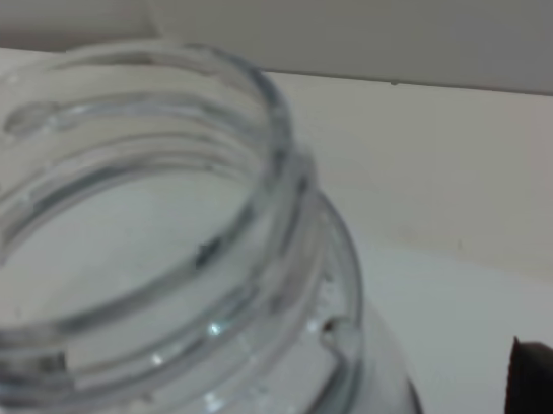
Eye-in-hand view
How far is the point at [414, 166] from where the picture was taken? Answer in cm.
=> 29.0
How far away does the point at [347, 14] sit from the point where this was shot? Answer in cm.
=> 30.3
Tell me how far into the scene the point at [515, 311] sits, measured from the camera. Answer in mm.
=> 239
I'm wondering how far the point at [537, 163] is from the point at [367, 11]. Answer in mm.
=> 105
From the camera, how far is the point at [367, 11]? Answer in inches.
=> 11.8
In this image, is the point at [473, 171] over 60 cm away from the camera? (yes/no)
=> No
